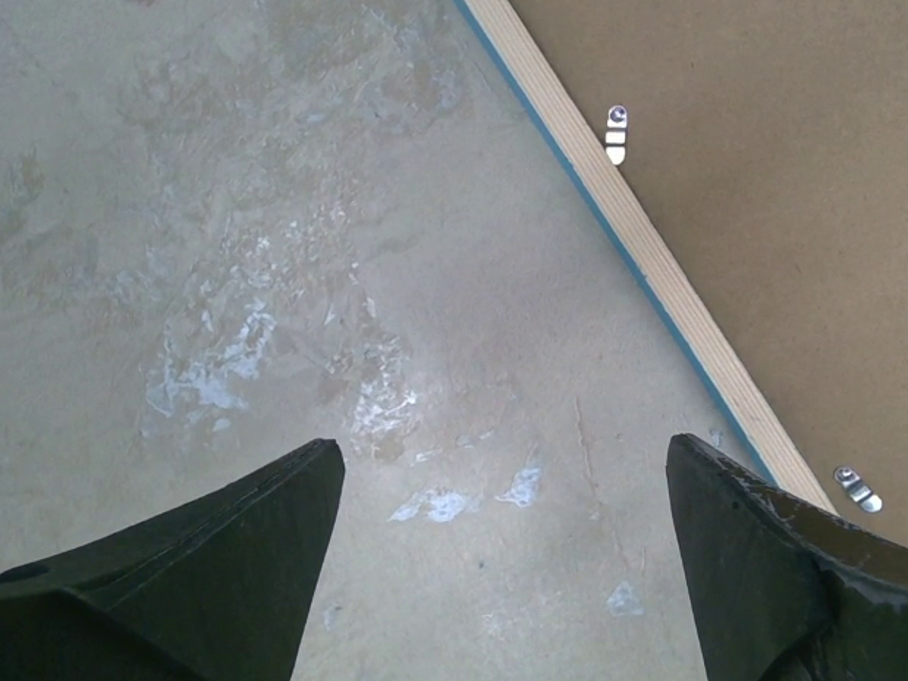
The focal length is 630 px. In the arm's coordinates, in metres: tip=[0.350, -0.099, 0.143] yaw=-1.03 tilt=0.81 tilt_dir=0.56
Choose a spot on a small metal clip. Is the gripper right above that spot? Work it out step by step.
Small metal clip: pixel (858, 490)
Going straight down, the gripper lands at: (523, 392)
Gap right in the image ~ 0.146 m
Gap up in the image ~ -0.042 m
Image right, in the arm's axes = (cos(yaw), sin(yaw)) = (cos(-1.03), sin(-1.03)) = (0.515, -0.857)
Image up, in the arm's axes = (-sin(yaw), cos(yaw)) = (0.857, 0.515)
Move = gap right * image right + gap up * image up = 0.146 * (0.515, -0.857) + (-0.042) * (0.857, 0.515) = (0.039, -0.147) m
Target = tip + move = (0.350, -0.099) + (0.039, -0.147) = (0.389, -0.246) m
Length of the move = sqrt(0.039**2 + (-0.147)**2) = 0.152 m
Lined up (within 0.02 m)? 0.152 >= 0.02, so no
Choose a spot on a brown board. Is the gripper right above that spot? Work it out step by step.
Brown board: pixel (883, 170)
Going straight down, the gripper lands at: (523, 392)
Gap right in the image ~ 0.155 m
Gap up in the image ~ 0.096 m
Image right, in the arm's axes = (cos(yaw), sin(yaw)) = (cos(-1.03), sin(-1.03)) = (0.515, -0.857)
Image up, in the arm's axes = (-sin(yaw), cos(yaw)) = (0.857, 0.515)
Move = gap right * image right + gap up * image up = 0.155 * (0.515, -0.857) + 0.096 * (0.857, 0.515) = (0.162, -0.083) m
Target = tip + move = (0.350, -0.099) + (0.162, -0.083) = (0.512, -0.182) m
Length of the move = sqrt(0.162**2 + (-0.083)**2) = 0.182 m
Lined up (within 0.02 m)? 0.182 >= 0.02, so no
